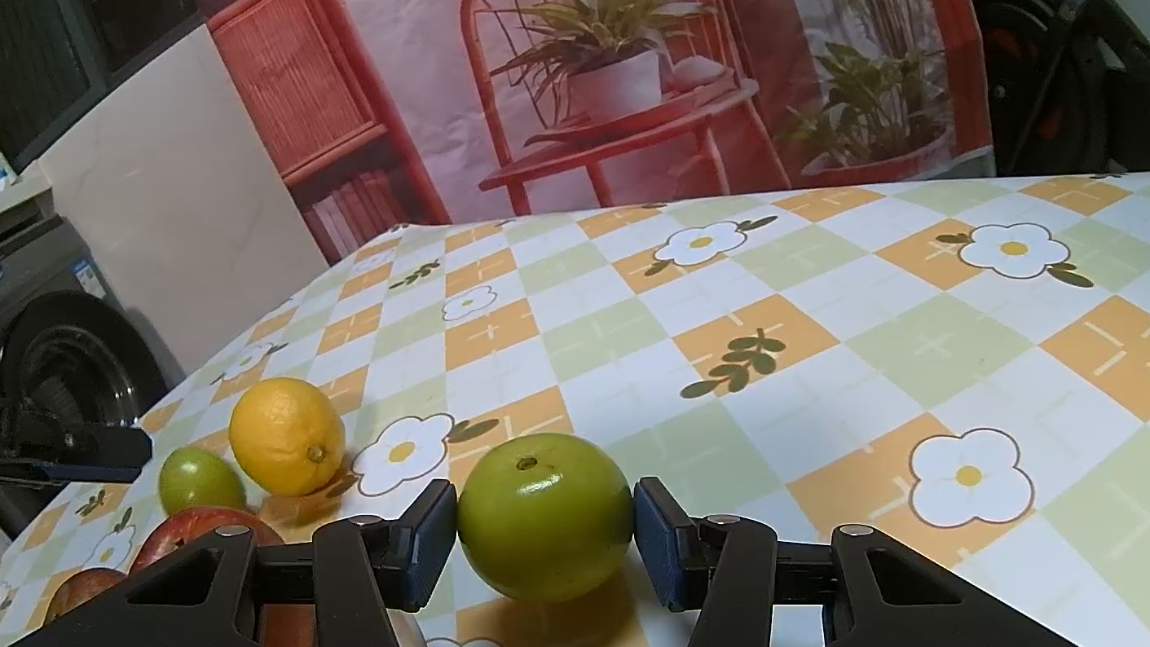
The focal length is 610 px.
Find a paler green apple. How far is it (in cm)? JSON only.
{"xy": [543, 521], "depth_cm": 13.0}
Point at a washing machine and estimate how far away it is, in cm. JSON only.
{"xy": [23, 314], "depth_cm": 85.8}
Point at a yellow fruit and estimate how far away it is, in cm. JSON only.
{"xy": [285, 429], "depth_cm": 25.3}
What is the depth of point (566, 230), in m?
0.465
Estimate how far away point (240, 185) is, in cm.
115.0
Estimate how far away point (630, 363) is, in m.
0.270
